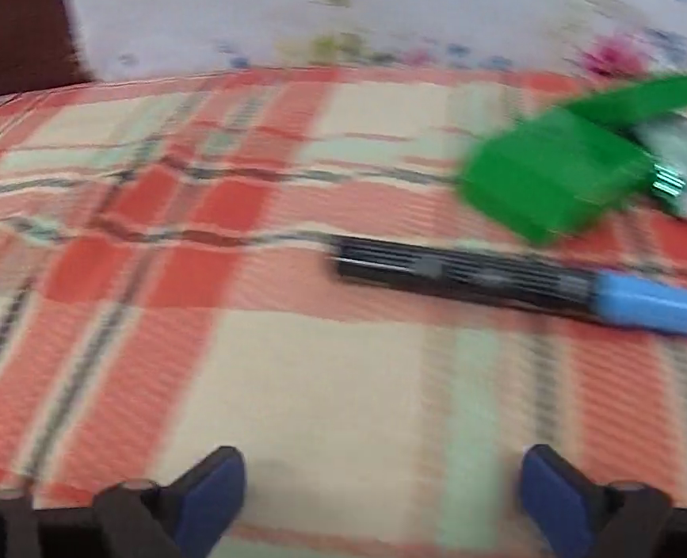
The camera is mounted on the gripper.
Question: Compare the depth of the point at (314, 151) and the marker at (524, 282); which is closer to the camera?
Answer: marker at (524, 282)

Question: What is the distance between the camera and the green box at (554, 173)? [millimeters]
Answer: 225

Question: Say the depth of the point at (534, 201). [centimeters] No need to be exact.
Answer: 22

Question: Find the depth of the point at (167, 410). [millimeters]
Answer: 173

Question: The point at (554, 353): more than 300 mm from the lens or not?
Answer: no

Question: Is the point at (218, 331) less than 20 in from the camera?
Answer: yes

